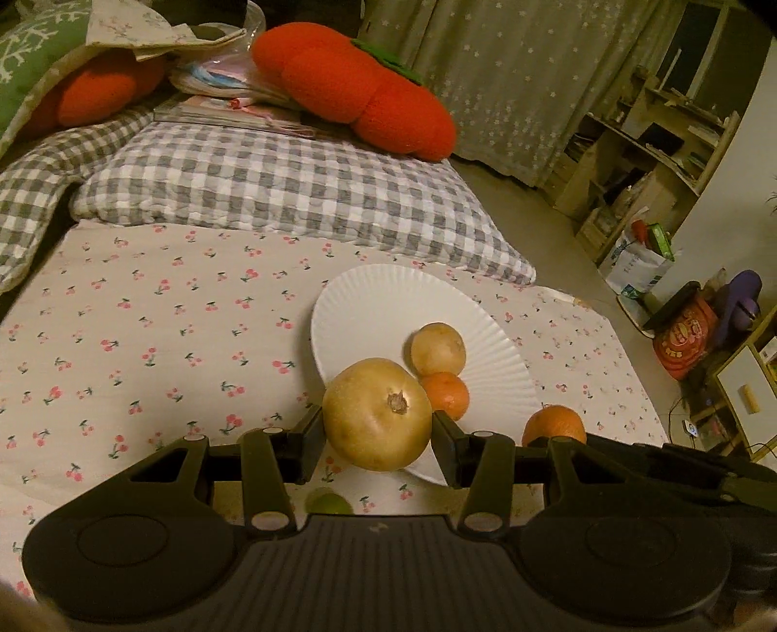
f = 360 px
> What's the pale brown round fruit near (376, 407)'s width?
4.6 centimeters
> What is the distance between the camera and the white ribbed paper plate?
30.1 centimeters
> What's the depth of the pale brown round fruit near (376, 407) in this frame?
13.5 centimeters
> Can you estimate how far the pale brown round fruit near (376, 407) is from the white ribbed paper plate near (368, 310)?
17.3 centimeters
